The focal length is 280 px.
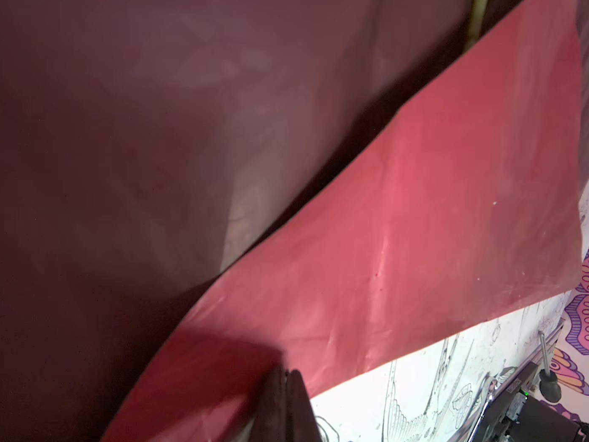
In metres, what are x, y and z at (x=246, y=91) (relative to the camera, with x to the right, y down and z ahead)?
(-0.011, -0.026, 0.062)

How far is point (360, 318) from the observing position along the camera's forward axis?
0.110 m

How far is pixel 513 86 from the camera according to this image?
11.4 centimetres

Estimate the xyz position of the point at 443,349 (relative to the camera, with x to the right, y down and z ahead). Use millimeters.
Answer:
(99, 80, 191)

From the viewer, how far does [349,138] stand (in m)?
0.082

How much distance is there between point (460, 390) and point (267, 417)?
0.244m

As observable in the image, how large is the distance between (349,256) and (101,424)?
0.076 m

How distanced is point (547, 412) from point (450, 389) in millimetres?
236

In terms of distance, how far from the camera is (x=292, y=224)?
0.255 ft

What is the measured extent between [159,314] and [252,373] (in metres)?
0.035

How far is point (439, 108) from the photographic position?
9.1 cm

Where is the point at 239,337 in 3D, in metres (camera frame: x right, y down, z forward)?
(-0.015, 0.030, 0.077)

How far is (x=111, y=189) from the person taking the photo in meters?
0.052

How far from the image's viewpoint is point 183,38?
52mm

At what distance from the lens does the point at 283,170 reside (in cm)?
7.3

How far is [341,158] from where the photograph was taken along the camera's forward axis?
8.3 cm

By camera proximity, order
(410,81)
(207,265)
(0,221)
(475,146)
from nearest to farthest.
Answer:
(0,221), (207,265), (410,81), (475,146)

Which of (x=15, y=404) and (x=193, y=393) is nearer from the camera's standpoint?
(x=15, y=404)

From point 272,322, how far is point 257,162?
0.143 feet

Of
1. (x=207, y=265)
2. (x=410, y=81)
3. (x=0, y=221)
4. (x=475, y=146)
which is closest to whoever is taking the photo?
(x=0, y=221)

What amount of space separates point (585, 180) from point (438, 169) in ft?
1.074

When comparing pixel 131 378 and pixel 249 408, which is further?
pixel 249 408
